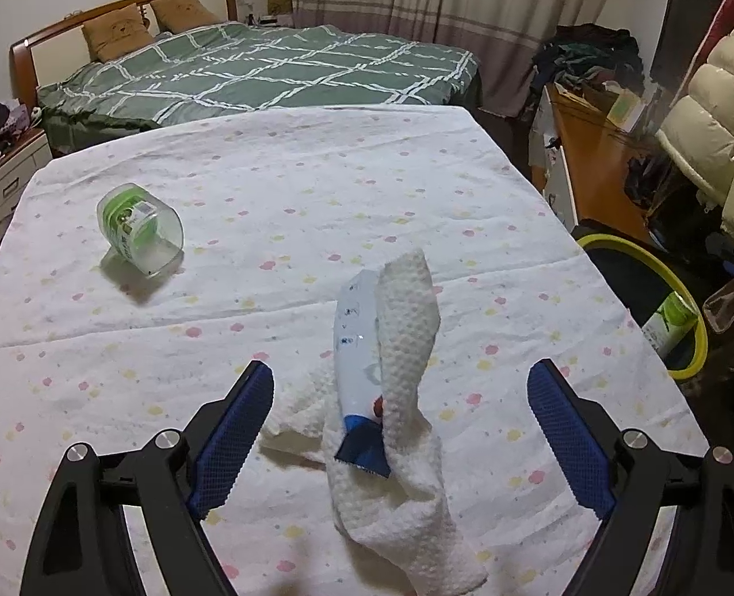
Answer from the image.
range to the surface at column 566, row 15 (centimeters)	178.8
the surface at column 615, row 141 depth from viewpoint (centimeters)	108.1
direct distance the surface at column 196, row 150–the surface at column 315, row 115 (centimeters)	15.3
